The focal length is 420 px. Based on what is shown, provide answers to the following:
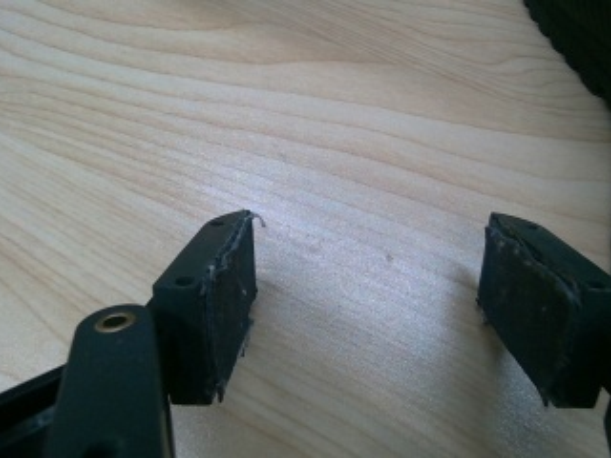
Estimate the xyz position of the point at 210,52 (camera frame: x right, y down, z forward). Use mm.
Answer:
(-34, -65, 154)

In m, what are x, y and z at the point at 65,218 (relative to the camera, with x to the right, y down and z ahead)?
(-0.068, -0.003, 0.122)

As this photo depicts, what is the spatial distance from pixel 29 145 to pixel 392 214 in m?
0.115

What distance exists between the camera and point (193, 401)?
0.230 feet

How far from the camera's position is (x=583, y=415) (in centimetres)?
8.9

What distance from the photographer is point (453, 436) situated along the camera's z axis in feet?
0.293

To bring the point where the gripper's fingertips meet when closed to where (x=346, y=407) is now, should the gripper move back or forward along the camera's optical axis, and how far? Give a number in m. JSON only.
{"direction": "back", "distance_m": 0.018}

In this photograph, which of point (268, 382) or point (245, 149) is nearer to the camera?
point (268, 382)

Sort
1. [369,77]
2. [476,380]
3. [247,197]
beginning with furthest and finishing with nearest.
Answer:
[369,77], [247,197], [476,380]

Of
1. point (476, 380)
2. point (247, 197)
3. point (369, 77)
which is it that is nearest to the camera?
point (476, 380)

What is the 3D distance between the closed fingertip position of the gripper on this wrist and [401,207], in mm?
18

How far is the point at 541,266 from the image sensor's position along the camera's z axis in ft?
0.225

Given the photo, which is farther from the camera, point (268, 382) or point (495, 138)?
point (495, 138)

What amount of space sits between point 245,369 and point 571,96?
0.137 m

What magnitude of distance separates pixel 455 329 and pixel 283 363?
43mm

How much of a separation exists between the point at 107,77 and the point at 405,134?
106mm

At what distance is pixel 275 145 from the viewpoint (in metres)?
0.131

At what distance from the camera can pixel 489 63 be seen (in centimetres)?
14.5

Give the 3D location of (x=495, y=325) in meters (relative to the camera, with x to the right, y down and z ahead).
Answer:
(0.044, 0.022, 0.093)

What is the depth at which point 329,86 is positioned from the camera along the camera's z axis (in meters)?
0.143

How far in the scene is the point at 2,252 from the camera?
0.118m

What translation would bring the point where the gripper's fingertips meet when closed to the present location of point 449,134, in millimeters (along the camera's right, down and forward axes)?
(29, -37, 19)

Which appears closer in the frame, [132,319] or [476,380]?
[132,319]

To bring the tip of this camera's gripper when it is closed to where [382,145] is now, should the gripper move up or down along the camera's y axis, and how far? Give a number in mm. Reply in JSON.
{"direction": "up", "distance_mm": 33}

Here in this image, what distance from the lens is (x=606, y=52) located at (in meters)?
0.133

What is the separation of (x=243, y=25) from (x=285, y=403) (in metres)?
0.137

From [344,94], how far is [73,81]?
0.095m
